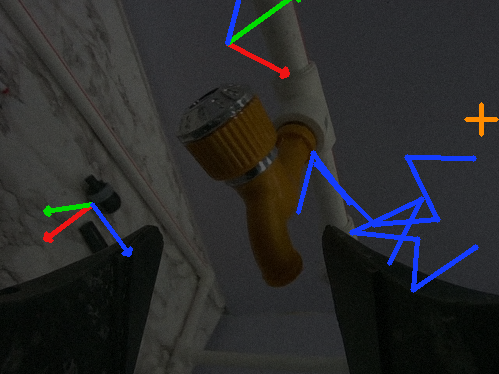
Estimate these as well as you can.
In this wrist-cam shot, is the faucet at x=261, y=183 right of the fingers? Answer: yes
